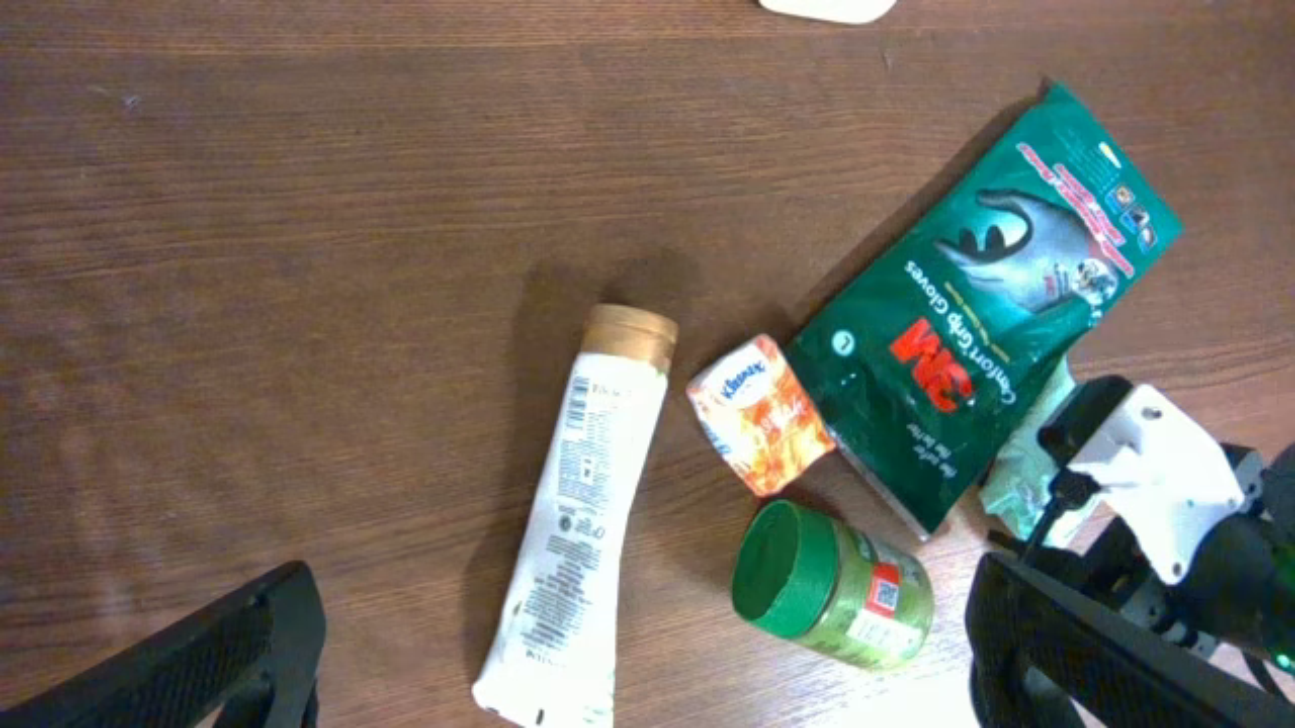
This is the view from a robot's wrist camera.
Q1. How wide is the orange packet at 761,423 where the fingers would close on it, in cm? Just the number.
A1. 5.7

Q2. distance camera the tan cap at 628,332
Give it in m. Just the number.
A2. 0.322

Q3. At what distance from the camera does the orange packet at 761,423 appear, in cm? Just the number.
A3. 35.2

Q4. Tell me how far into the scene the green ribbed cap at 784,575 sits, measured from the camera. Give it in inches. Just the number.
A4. 12.5

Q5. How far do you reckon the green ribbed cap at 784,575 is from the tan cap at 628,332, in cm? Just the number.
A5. 14.0

